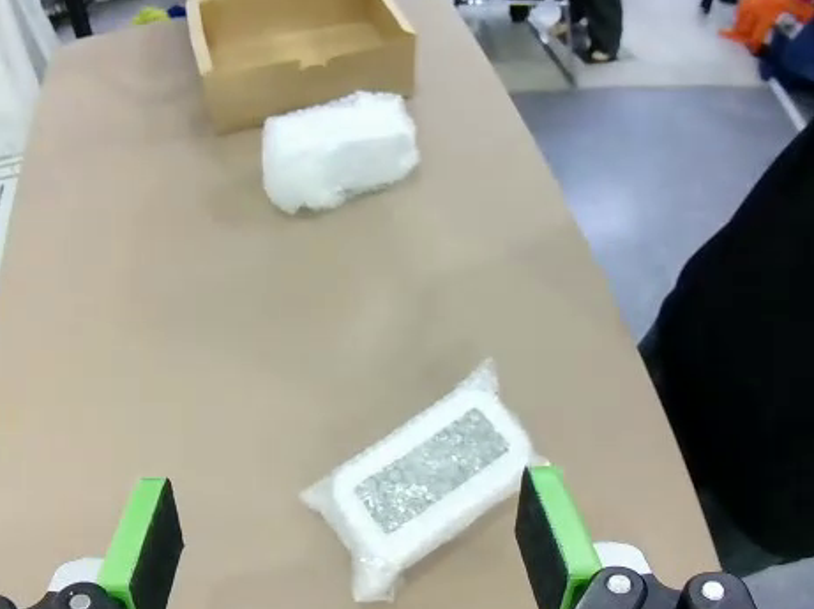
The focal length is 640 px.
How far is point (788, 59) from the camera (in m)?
2.11
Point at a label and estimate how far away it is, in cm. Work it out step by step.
Position in the image: (422, 481)
Edges: (417, 446), (448, 493)
Apparent span = √((448 − 417)² + (493 − 446)²) = 56 px
Physical span ≈ 3.9 cm
Depth = focal length × physical span ÷ apparent span = 640 × 3.9 ÷ 56 = 44.6 cm
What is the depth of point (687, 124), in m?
2.09
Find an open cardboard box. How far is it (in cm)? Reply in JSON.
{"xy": [297, 37], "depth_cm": 81.7}
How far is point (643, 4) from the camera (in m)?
2.58
